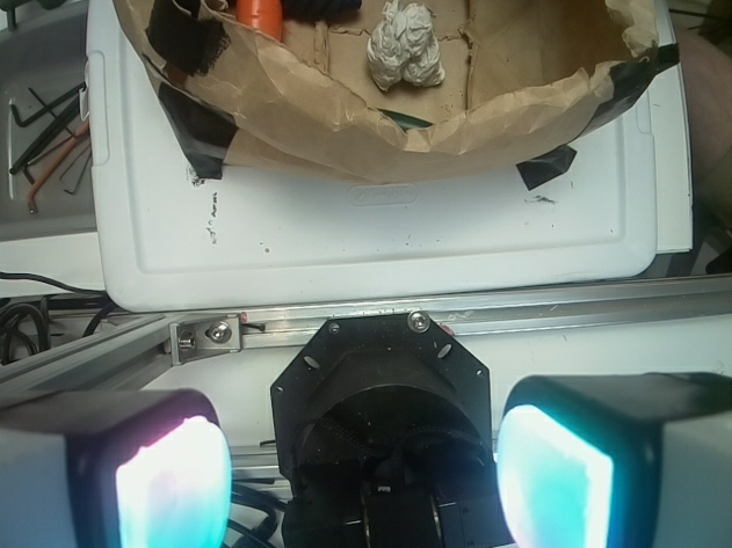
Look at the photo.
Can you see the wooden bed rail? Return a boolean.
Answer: False
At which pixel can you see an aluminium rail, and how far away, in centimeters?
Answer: (553,307), 31.6 cm
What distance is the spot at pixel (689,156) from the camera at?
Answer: 31.5 cm.
